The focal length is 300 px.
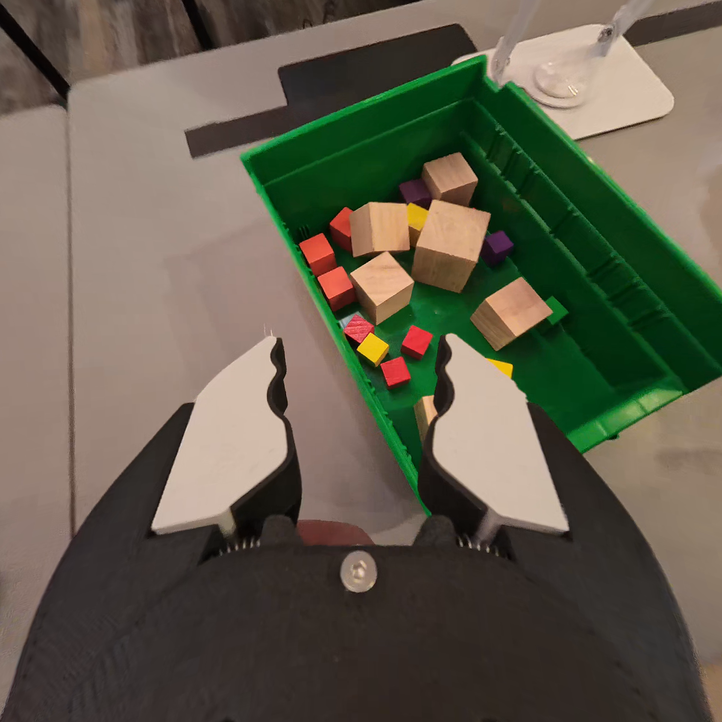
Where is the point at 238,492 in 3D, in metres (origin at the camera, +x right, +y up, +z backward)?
(-0.026, -0.028, -0.065)

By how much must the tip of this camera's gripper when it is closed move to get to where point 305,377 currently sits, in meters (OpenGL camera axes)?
(-0.051, -0.025, -0.133)

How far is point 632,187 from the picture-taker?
12.69 inches

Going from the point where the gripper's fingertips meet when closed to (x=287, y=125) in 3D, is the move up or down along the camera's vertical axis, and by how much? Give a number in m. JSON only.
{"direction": "up", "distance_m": 0.275}

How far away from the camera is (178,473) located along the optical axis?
0.225 feet

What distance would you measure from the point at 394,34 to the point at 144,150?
1.180 ft

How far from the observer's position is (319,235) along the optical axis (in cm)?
28.6

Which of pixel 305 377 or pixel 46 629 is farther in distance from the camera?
pixel 305 377

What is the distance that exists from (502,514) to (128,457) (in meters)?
0.313

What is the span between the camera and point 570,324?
0.882ft

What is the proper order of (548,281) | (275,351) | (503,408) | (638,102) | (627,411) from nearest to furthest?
(503,408) → (275,351) → (627,411) → (548,281) → (638,102)

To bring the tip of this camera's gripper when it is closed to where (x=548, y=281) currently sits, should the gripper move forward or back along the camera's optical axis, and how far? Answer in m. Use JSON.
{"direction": "forward", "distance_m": 0.127}

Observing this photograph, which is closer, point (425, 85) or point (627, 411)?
point (627, 411)

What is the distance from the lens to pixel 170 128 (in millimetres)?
372

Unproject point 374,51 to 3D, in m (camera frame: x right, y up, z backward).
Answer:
(0.018, 0.407, -0.398)

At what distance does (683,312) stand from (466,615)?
0.823ft

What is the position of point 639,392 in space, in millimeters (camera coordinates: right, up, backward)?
(196, -22, -212)

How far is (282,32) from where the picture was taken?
1.477 metres

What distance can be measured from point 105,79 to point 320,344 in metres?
0.482

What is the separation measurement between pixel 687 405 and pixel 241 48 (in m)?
0.654

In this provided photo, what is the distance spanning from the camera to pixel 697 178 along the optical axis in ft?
1.057

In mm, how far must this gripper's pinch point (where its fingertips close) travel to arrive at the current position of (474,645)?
114

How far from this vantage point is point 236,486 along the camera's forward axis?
0.066 m

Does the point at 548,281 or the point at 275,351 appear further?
the point at 548,281

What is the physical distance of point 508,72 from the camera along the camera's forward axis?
1.203ft

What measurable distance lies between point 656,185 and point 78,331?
24.19 inches

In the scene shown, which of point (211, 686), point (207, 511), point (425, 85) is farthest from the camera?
point (425, 85)
